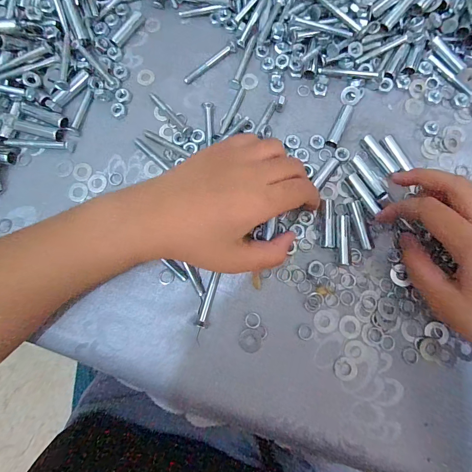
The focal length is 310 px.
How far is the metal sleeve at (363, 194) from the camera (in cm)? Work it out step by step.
Opposite edges: (349, 174), (378, 214)
Actual size ≈ 4.0 cm
Size in the image = √((378 − 349)² + (214 − 174)²) = 49 px
Distance = focal length × actual size / size in the image = 310 × 4.0 / 49 = 25.3 cm
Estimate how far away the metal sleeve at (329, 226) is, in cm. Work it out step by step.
Opposite edges: (328, 199), (328, 248)
Actual size ≈ 3.9 cm
Size in the image = 248 − 199 = 49 px
Distance = focal length × actual size / size in the image = 310 × 3.9 / 49 = 24.7 cm
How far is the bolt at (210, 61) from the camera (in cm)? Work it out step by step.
Opposite edges: (184, 82), (236, 45)
Actual size ≈ 5.9 cm
Size in the image = √((236 − 184)² + (82 − 45)²) = 64 px
Distance = focal length × actual size / size in the image = 310 × 5.9 / 64 = 28.6 cm
